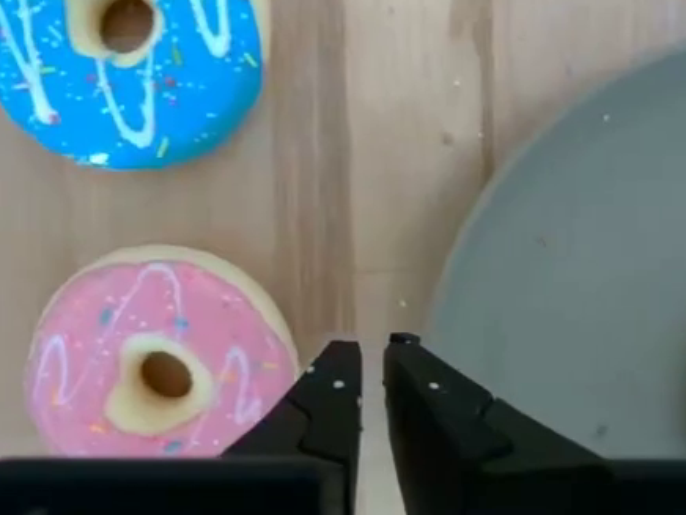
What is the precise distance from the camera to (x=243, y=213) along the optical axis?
0.545 feet

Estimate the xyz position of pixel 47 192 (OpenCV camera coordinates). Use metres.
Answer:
(-0.097, -0.021, 0.162)

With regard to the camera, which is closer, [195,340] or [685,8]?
[195,340]

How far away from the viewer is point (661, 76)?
0.164 metres

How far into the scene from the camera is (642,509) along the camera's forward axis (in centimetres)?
3.6

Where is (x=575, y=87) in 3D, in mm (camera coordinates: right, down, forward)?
(74, -54, 166)

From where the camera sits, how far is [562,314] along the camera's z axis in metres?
0.172

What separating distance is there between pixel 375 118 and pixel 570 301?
0.290ft

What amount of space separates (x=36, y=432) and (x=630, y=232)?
0.214 metres

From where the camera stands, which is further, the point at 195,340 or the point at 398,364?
the point at 195,340

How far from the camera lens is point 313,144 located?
16.4cm

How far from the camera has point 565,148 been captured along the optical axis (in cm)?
16.3

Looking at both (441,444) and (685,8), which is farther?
(685,8)

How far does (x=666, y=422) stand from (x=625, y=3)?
0.455 feet

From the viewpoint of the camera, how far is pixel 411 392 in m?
0.082

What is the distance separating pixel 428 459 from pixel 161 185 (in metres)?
0.126

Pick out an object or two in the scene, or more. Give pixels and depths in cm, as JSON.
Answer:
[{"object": "pink donut", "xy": [161, 374], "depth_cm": 16.1}]

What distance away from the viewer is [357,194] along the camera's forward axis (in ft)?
0.547
